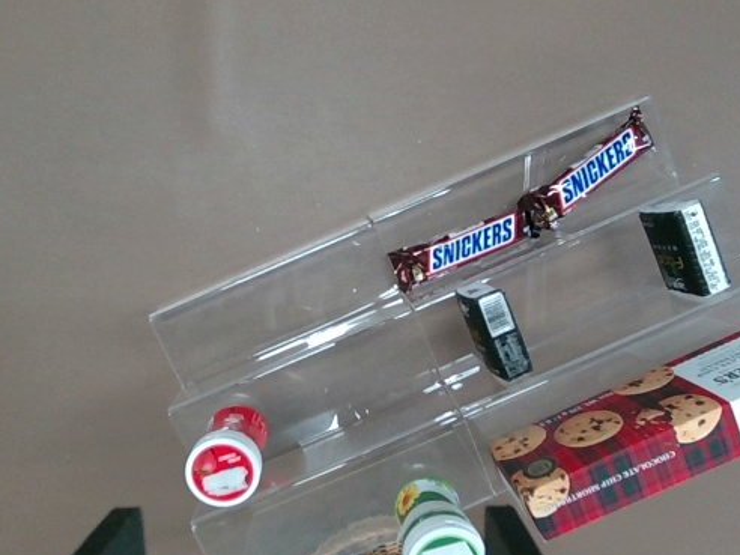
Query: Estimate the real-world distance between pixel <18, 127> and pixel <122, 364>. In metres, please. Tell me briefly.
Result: In the real scene, pixel <18, 127> and pixel <122, 364> are separated by 0.239m, point to point.
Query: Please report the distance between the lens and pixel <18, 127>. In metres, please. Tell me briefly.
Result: Pixel <18, 127> appears at a camera distance of 0.555m.
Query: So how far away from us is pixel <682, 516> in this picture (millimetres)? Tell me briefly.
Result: In camera coordinates, pixel <682, 516> has a depth of 626mm.
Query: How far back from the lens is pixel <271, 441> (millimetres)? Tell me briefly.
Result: Pixel <271, 441> sits 590mm from the camera.
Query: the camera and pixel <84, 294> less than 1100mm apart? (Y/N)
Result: Y
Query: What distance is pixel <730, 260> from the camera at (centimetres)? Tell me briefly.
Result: The range from the camera to pixel <730, 260> is 57.4cm.
